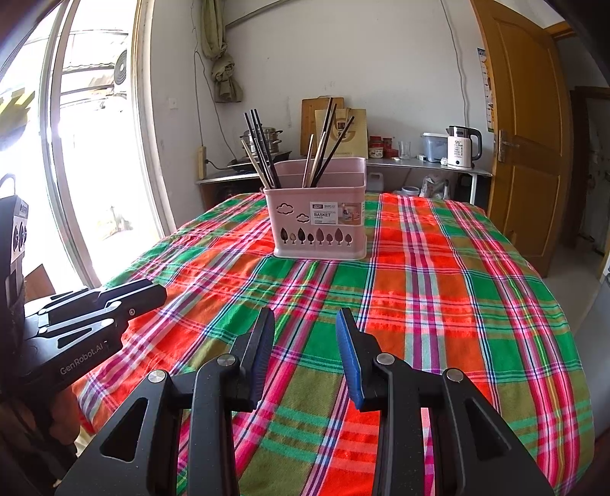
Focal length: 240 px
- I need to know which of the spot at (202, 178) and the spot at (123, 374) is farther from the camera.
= spot at (202, 178)
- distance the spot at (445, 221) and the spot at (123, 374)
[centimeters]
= 61
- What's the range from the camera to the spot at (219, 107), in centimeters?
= 150
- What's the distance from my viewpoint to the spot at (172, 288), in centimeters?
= 32
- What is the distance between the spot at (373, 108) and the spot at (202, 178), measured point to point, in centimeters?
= 128
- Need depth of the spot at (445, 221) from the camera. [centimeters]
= 44
